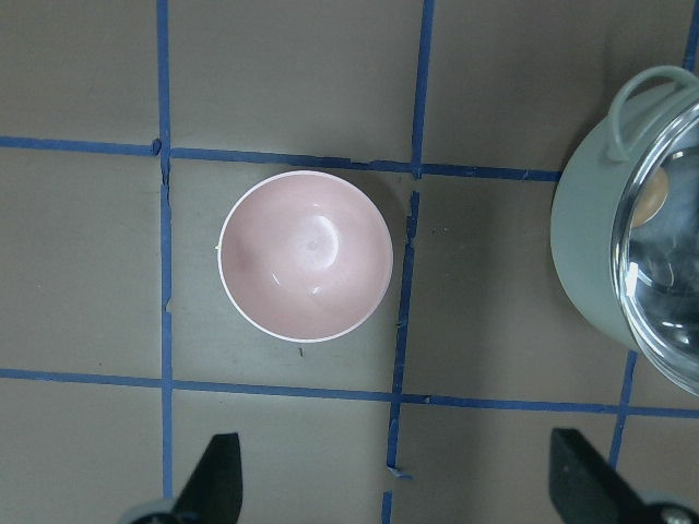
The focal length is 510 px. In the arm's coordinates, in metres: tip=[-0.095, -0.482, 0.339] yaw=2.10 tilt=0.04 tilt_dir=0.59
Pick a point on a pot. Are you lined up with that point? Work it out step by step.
Pot: at (625, 213)
Spot straight below the gripper: (367, 274)
Error right in the image: about 0.181 m
Error up in the image: about 0.058 m
Image right, in the arm's axes = (cos(yaw), sin(yaw)) = (cos(2.10), sin(2.10)) = (-0.505, 0.863)
Image up, in the arm's axes = (-sin(yaw), cos(yaw)) = (-0.863, -0.505)
Move = error right * image right + error up * image up = 0.181 * (-0.505, 0.863) + 0.058 * (-0.863, -0.505) = (-0.141, 0.127) m
Target = tip + move = (-0.095, -0.482) + (-0.141, 0.127) = (-0.236, -0.355) m
Distance to move = sqrt((-0.141)^2 + 0.127^2) = 0.190 m
Lined up (within 0.02 m)? 0.190 >= 0.02, so no
